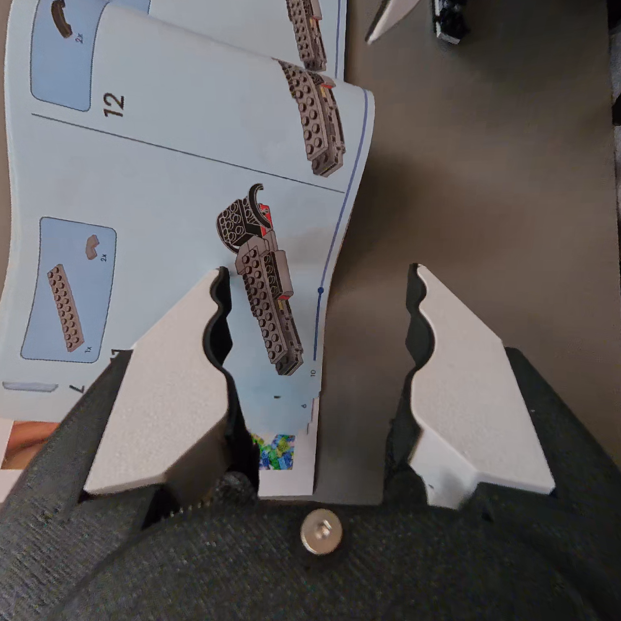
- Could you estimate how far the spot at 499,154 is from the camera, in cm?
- 22.0 centimetres
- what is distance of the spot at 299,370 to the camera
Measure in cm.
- 15.8 centimetres
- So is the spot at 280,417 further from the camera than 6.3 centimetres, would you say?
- yes
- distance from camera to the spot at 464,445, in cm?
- 6.6 centimetres
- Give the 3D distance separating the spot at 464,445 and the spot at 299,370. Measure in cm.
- 9.8 centimetres
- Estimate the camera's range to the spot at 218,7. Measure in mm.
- 177 millimetres
